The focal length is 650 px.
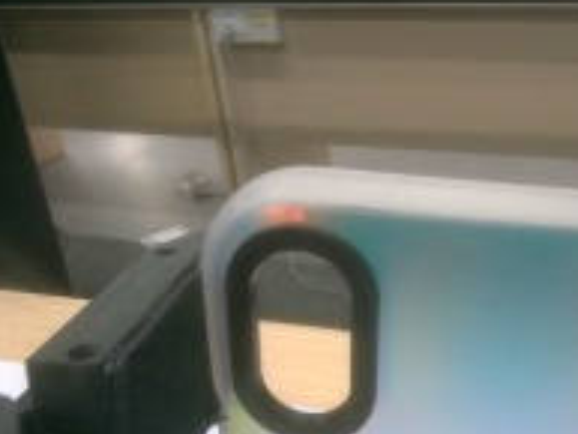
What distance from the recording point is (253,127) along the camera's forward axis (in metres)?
1.78

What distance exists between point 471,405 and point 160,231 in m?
2.07

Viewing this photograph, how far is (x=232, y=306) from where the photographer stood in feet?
0.27

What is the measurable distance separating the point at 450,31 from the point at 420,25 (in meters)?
0.07

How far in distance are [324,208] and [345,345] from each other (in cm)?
39.6

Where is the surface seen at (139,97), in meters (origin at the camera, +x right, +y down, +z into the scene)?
(-0.389, -0.323, 1.864)

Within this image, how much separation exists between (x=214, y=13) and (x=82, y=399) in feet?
5.44

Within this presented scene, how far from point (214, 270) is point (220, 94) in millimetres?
1709

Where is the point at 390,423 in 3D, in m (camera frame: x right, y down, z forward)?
(0.013, 0.027, 0.083)

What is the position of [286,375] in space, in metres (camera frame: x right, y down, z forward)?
(0.000, 0.105, 0.439)

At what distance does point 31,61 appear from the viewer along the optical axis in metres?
1.95

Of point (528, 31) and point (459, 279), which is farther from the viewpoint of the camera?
point (528, 31)

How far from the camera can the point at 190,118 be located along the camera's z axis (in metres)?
1.84

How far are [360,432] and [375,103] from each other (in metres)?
1.56

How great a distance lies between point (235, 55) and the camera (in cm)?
169.0

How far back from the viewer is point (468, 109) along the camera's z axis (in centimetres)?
151.2

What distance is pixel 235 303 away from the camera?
8.2cm

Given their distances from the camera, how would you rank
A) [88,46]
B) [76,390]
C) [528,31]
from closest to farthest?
[76,390] → [528,31] → [88,46]

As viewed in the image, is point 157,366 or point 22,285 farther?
point 22,285

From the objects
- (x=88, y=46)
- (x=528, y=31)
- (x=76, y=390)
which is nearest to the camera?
(x=76, y=390)

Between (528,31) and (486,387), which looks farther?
(528,31)

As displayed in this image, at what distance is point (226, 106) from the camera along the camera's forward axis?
5.803 ft

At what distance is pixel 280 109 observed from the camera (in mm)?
1722
